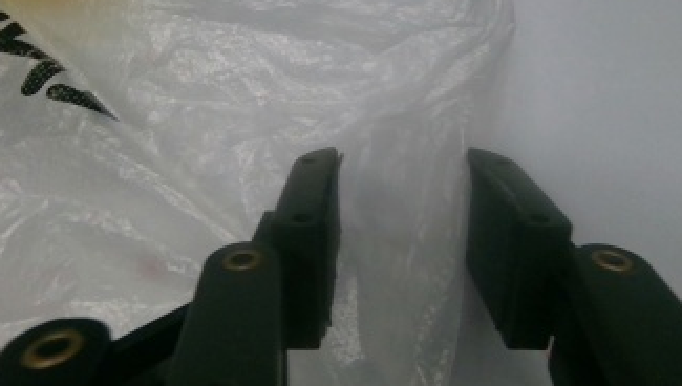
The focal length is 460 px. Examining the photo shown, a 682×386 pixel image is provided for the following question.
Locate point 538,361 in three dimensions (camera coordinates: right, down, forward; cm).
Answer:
(5.2, 4.4, 11.8)

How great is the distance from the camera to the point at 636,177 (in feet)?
0.436

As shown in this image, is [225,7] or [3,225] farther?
[225,7]

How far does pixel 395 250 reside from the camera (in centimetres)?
11.7

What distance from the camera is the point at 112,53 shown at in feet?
0.492

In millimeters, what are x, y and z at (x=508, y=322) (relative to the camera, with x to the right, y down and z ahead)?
(31, 24, 83)

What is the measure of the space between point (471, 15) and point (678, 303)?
120mm

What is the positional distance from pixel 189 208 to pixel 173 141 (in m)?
0.024

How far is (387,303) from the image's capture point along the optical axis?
110 millimetres

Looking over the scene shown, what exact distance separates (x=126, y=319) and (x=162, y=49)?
8.7 centimetres

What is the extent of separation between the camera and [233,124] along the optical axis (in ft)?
0.463

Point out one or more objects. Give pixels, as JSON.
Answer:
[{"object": "clear plastic bag", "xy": [236, 101]}]

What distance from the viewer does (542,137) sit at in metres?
0.141

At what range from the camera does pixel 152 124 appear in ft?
0.460

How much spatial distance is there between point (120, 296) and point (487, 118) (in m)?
0.114

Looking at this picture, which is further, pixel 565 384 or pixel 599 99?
pixel 599 99

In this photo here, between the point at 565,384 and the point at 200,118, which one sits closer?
the point at 565,384

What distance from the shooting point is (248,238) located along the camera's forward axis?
11.9 centimetres
